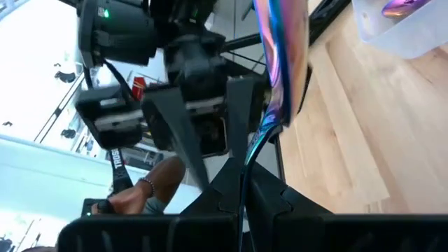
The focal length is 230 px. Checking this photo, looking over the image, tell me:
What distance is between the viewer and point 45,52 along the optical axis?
9.436 feet

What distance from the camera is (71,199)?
2.128 meters

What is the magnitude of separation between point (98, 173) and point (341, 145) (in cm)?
245.6

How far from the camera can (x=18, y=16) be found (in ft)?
9.512

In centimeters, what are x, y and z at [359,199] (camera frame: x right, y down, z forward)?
(20.8, 11.0, 34.1)

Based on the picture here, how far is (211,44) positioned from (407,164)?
29.9 centimetres

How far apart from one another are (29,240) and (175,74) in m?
2.551

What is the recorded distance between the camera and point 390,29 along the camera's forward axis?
29.7cm

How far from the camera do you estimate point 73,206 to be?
211.5 cm

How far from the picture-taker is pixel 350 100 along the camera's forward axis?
419 mm

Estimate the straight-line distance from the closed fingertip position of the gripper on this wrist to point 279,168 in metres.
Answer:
0.460

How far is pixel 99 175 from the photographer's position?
2.312 metres

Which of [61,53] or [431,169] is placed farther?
[61,53]

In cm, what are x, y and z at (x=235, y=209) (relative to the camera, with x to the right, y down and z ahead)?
(0.3, 2.2, 6.0)

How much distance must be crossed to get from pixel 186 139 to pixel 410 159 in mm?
309

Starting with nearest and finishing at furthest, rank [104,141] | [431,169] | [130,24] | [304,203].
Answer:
[304,203], [104,141], [130,24], [431,169]

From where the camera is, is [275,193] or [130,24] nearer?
[275,193]

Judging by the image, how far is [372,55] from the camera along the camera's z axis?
1.335ft

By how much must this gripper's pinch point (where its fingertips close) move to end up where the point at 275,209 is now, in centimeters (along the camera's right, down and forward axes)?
(0.4, 0.4, -4.7)

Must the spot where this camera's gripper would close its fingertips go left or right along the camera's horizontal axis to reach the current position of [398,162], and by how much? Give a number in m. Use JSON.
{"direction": "right", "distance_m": 0.232}

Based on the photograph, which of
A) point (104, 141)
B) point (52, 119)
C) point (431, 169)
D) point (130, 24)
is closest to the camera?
point (104, 141)

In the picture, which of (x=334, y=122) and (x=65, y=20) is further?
(x=65, y=20)

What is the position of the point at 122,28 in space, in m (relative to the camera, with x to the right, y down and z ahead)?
(-0.090, -0.090, 0.204)

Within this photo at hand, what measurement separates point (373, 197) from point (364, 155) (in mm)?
67

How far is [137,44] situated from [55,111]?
3076mm

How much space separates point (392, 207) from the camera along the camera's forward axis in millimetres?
297

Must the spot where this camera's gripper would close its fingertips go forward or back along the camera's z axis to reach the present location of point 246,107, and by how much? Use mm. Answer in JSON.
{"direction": "forward", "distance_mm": 49}
